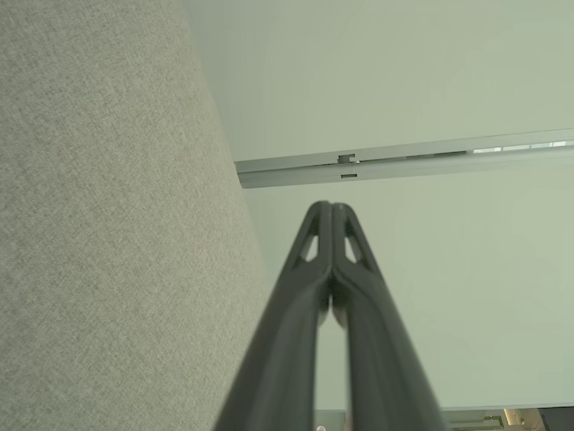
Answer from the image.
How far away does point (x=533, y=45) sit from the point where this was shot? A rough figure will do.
57 cm
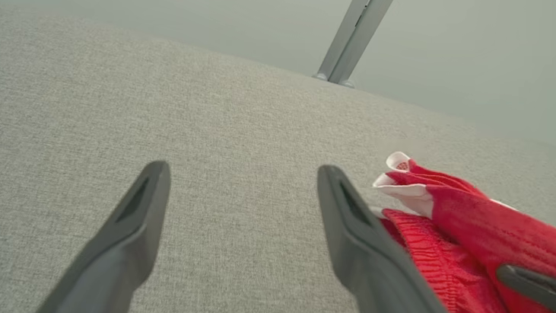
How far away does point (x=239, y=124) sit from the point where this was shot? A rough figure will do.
31 cm
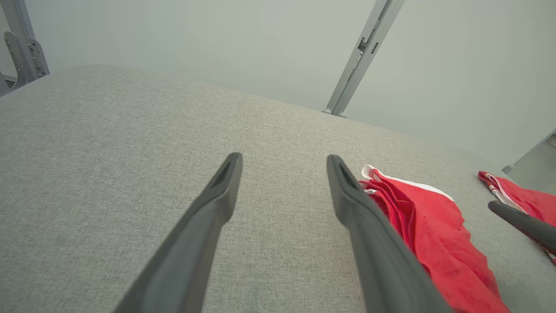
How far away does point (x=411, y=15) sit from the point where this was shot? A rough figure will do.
58 cm
